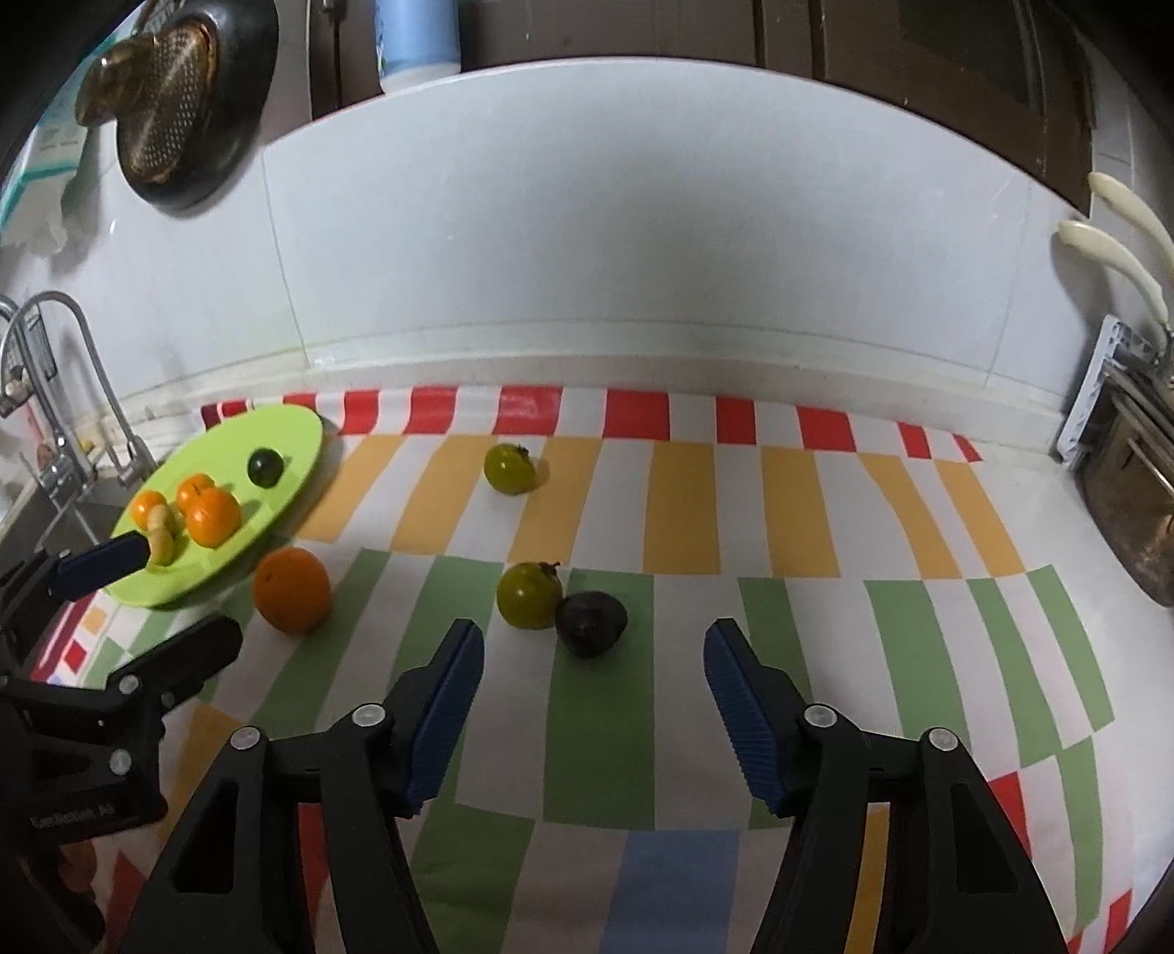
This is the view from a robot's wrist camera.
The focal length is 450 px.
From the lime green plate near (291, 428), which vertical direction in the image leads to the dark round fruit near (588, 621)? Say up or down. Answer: down
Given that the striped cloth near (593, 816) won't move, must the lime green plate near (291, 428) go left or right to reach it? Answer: right
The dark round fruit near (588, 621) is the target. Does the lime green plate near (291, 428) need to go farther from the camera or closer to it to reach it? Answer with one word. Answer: closer
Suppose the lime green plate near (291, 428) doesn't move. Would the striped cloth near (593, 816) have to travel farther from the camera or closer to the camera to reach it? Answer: farther
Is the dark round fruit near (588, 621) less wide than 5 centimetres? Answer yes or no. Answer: yes
